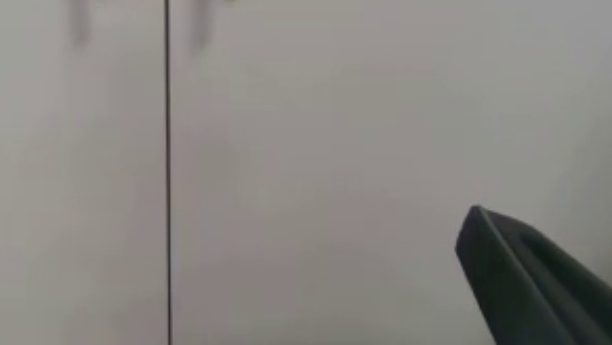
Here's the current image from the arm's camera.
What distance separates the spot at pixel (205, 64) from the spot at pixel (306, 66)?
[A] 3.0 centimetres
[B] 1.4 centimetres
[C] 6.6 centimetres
[C] 6.6 centimetres
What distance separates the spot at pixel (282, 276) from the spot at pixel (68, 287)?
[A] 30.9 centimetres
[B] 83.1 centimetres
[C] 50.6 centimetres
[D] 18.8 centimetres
[D] 18.8 centimetres
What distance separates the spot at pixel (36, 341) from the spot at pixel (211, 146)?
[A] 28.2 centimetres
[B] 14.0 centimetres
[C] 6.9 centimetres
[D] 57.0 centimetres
[A] 28.2 centimetres
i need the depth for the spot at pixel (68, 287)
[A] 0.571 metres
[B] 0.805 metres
[A] 0.571 metres
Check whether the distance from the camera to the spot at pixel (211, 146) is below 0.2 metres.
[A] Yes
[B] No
[B] No
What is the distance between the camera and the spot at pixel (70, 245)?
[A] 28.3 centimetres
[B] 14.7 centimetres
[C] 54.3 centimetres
[C] 54.3 centimetres
